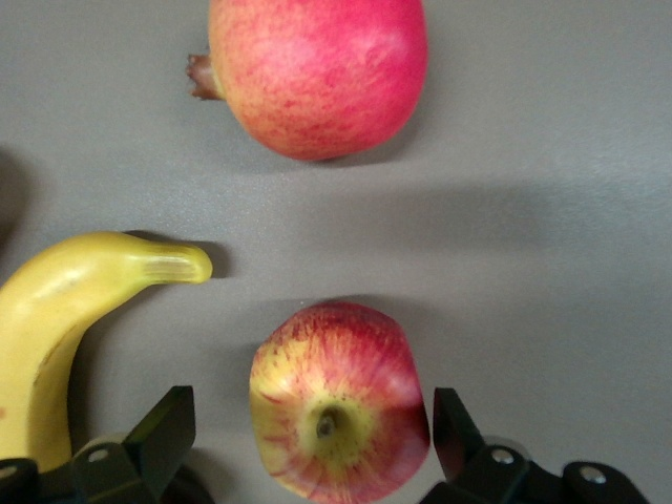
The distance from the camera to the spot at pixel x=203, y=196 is 19.4 centimetres.
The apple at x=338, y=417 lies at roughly 13.7 centimetres from the camera.
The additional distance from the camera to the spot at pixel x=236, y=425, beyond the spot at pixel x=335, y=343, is 6.5 centimetres.
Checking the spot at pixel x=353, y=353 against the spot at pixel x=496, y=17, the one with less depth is the spot at pixel x=353, y=353.
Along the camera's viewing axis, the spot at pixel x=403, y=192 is 18.8 centimetres out.
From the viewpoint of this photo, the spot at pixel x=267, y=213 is 19.3 centimetres away.
